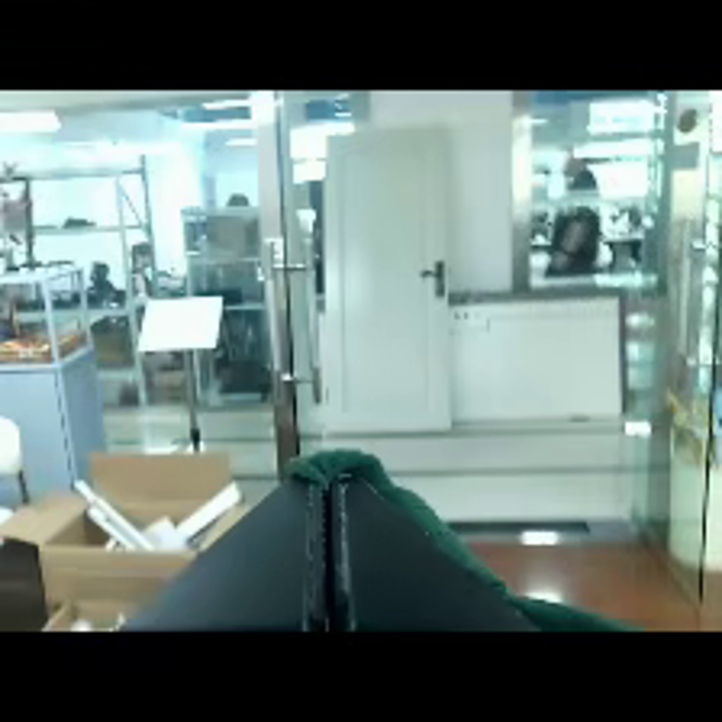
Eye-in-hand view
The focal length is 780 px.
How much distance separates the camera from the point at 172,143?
Around 199 cm

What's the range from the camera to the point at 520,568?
Around 216 cm

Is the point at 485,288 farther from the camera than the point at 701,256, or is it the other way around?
The point at 485,288

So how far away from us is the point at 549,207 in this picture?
Around 216 cm

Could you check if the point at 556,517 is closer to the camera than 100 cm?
No

